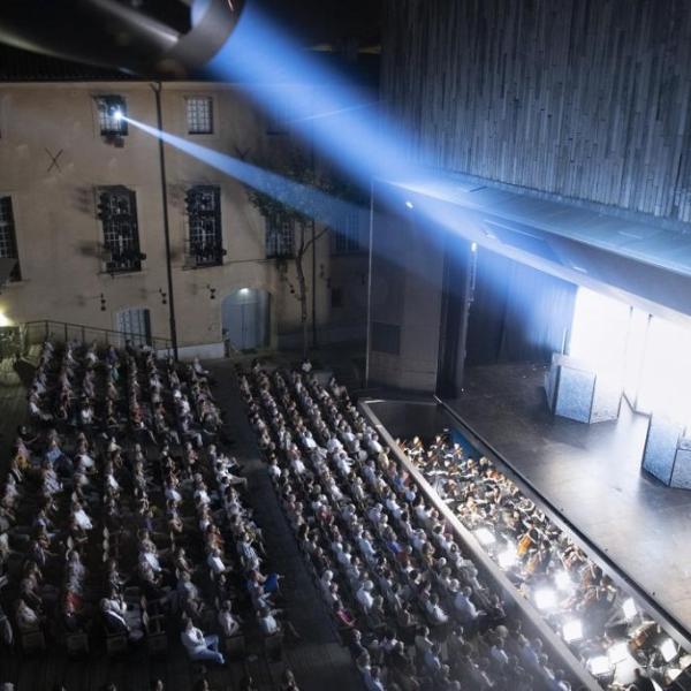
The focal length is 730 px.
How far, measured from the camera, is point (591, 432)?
1978cm

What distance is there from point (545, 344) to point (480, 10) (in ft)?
38.0

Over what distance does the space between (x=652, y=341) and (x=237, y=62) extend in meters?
15.2

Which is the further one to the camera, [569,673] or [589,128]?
[589,128]

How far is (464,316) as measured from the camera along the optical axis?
22000mm

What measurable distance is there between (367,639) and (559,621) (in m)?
3.78

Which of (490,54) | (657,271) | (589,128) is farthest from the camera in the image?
(490,54)

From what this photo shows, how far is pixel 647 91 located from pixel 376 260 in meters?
11.3

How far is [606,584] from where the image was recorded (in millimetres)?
14617

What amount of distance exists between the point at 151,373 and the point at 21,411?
3.58 metres

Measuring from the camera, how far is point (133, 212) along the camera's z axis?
23844 mm

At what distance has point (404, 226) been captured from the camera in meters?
21.9

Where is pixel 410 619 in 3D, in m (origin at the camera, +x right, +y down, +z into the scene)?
(1.12, 4.71, 12.52)

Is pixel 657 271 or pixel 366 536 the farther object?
pixel 366 536

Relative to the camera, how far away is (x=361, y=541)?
560 inches

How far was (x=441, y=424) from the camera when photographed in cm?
2223

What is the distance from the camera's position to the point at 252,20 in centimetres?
1988

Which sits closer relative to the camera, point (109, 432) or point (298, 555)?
point (298, 555)

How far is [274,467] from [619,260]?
29.1 feet

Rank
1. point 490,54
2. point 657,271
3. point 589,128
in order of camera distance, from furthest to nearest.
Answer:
point 490,54
point 589,128
point 657,271

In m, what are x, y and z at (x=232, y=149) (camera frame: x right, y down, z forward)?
(-3.85, -6.67, 24.70)

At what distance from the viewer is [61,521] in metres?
14.8

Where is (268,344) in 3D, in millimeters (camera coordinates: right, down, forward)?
(-2925, -22, 27781)
